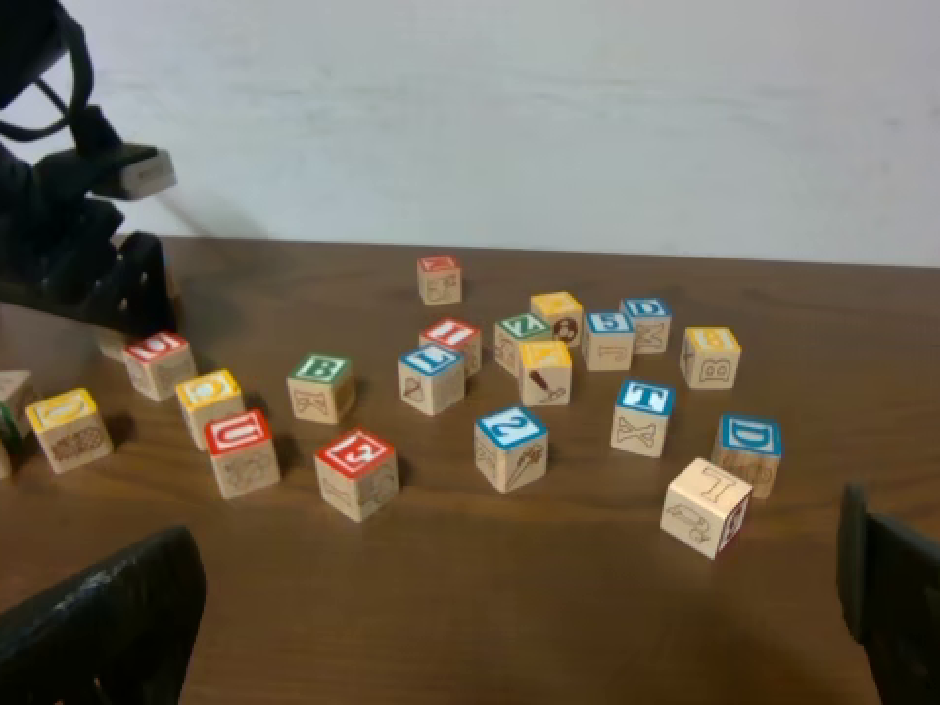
After a 4 in push forward along its pointing axis, is the end effector still shy of the blue-lettered cube at pixel x=512, y=433?
Yes.

lateral delta fingertips to the red-lettered cube at pixel x=355, y=461
3.1 in to the left.

How far should I advance the hand so its fingertips are level with the red-lettered cube at pixel x=355, y=461?
7.5 in.

